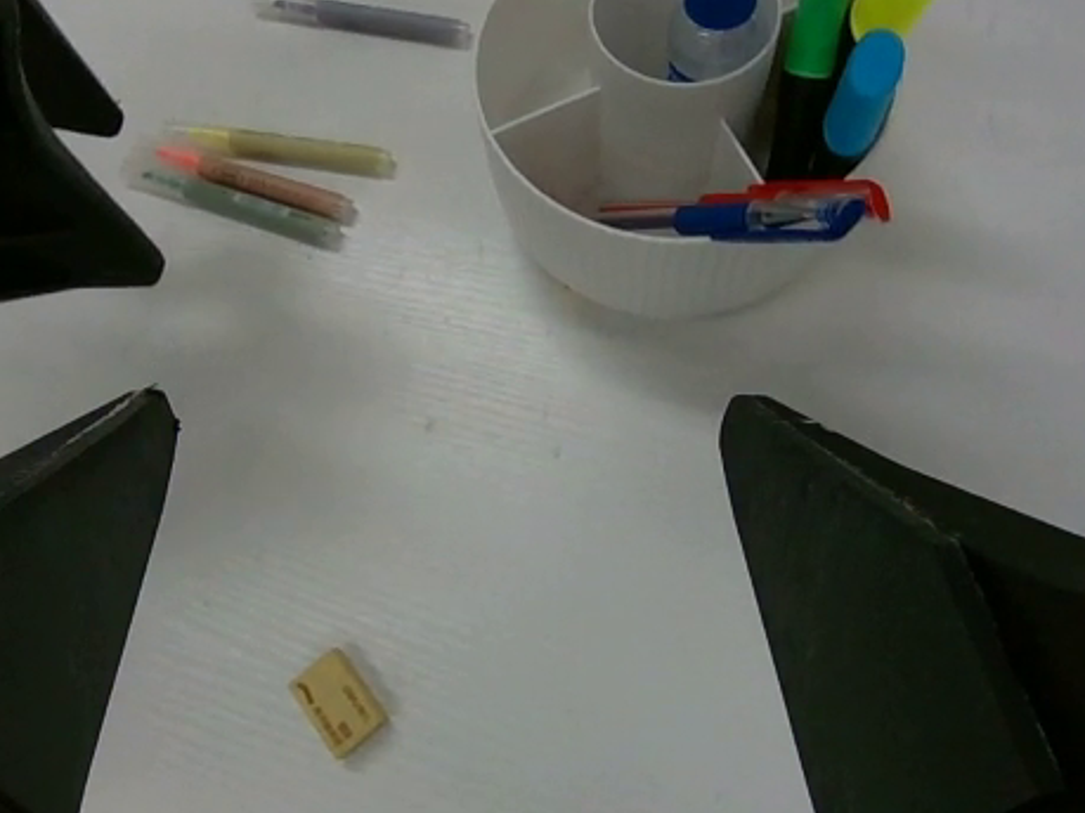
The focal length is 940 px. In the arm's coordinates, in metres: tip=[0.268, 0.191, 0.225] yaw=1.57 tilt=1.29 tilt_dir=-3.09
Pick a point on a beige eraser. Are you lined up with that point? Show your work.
Beige eraser: pixel (332, 691)
Where the gripper would land, going straight down: (546, 585)
Gap right in the picture ≈ -0.079 m
Gap up in the picture ≈ -0.038 m
Picture right, in the arm's axes = (cos(yaw), sin(yaw)) = (cos(1.57), sin(1.57)) = (0.001, 1.000)
Picture up, in the arm's axes = (-sin(yaw), cos(yaw)) = (-1.000, 0.001)
Move = gap right · picture right + gap up · picture up = -0.079 · (0.001, 1.000) + (-0.038) · (-1.000, 0.001) = (0.038, -0.079) m
New position = tip + move = (0.268, 0.191) + (0.038, -0.079) = (0.306, 0.112) m
Length of the move = √(0.038² + (-0.079)²) = 0.088 m
Lined up (within 0.02 m)? 0.088 ≥ 0.02, so no
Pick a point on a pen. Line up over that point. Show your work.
Pen: pixel (273, 5)
Where the gripper would land, going straight down: (546, 585)
Gap right in the picture ≈ -0.129 m
Gap up in the picture ≈ 0.289 m
Picture right, in the arm's axes = (cos(yaw), sin(yaw)) = (cos(1.57), sin(1.57)) = (0.001, 1.000)
Picture up, in the arm's axes = (-sin(yaw), cos(yaw)) = (-1.000, 0.001)
Move = gap right · picture right + gap up · picture up = -0.129 · (0.001, 1.000) + 0.289 · (-1.000, 0.001) = (-0.289, -0.129) m
New position = tip + move = (0.268, 0.191) + (-0.289, -0.129) = (-0.021, 0.062) m
Length of the move = √((-0.289)² + (-0.129)²) = 0.316 m
Lined up before the move (within 0.02 m)? 0.316 ≥ 0.02, so no
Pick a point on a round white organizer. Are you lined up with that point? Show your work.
Round white organizer: pixel (540, 62)
Where the gripper would land, going straight down: (546, 585)
Gap right in the picture ≈ 0.010 m
Gap up in the picture ≈ 0.199 m
Picture right, in the arm's axes = (cos(yaw), sin(yaw)) = (cos(1.57), sin(1.57)) = (0.001, 1.000)
Picture up, in the arm's axes = (-sin(yaw), cos(yaw)) = (-1.000, 0.001)
Move = gap right · picture right + gap up · picture up = 0.010 · (0.001, 1.000) + 0.199 · (-1.000, 0.001) = (-0.199, 0.010) m
New position = tip + move = (0.268, 0.191) + (-0.199, 0.010) = (0.069, 0.201) m
Length of the move = √((-0.199)² + 0.010²) = 0.199 m
Lined up (within 0.02 m)? 0.199 ≥ 0.02, so no
